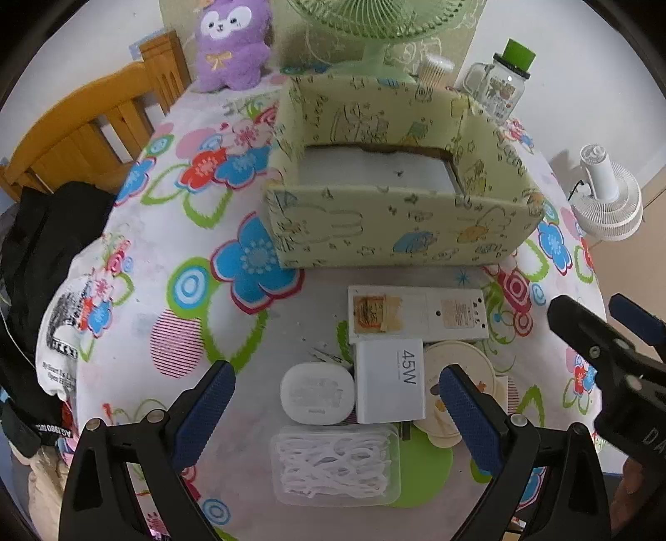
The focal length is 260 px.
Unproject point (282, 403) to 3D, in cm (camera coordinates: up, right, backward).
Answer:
(-7.7, -3.6, -16.1)

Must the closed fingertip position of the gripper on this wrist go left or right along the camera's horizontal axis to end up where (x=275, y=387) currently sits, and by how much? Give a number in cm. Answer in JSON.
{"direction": "left", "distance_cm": 4.5}

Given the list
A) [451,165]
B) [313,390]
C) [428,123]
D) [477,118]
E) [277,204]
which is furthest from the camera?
[451,165]

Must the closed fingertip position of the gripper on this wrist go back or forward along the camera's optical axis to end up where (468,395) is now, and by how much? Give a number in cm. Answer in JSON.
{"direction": "back", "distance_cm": 4.6}

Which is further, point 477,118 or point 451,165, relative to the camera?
point 451,165

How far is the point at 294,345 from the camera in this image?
191 millimetres

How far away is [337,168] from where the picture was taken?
0.24 metres

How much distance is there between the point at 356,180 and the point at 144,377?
275 mm

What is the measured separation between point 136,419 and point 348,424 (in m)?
0.19

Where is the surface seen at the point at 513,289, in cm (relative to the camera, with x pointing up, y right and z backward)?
(0.1, 18.9, -22.4)

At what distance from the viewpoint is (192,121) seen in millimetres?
279

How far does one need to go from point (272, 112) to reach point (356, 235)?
272mm

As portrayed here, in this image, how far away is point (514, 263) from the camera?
0.767ft

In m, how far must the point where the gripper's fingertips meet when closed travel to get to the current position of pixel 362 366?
0.04

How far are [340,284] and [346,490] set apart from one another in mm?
160

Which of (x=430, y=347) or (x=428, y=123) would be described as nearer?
(x=430, y=347)

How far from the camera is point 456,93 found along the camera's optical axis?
0.589 feet

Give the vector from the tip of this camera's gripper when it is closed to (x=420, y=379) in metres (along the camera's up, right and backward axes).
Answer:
(-0.024, 0.056, -0.025)

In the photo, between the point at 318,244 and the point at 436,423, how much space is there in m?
0.15

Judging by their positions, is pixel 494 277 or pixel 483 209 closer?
pixel 483 209

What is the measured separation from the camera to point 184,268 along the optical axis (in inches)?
8.03

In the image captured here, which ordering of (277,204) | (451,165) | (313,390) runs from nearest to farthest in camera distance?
(277,204) → (313,390) → (451,165)

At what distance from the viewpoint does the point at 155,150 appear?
10.09 inches

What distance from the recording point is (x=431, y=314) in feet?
0.61

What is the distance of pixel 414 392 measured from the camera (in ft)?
0.50

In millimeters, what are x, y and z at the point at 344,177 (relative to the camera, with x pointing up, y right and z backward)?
(114, 9, -239)

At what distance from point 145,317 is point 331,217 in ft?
0.63
